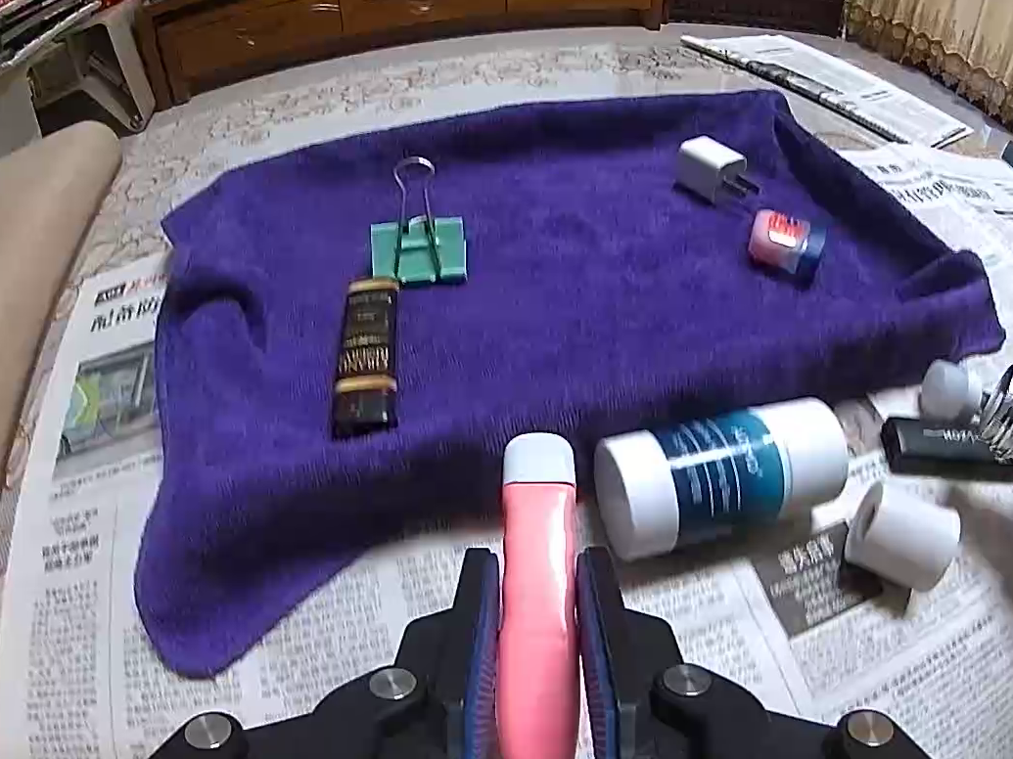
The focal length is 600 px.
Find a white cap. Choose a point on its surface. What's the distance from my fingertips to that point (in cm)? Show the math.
Where the fingertips would meet: pixel (533, 574), depth ≈ 13.1 cm
White cap: pixel (534, 458), depth ≈ 13.2 cm
Ahead = object depth - fingertip depth = 13.2 - 13.1 = 0.1 cm
Right of the fingertips ≈ 0.0 cm
Down from the fingertips ≈ -2.6 cm
Total distance = sqrt(ahead^2 + right^2 + down^2) = sqrt(0.1^2 + 0.0^2 + (-2.6)^2) = 2.6 cm
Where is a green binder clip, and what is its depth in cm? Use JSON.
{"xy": [404, 254], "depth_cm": 24.9}
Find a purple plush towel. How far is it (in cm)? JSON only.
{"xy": [611, 303], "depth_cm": 24.6}
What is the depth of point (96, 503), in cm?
18.6
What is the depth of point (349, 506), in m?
0.165
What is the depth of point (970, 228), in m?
0.320
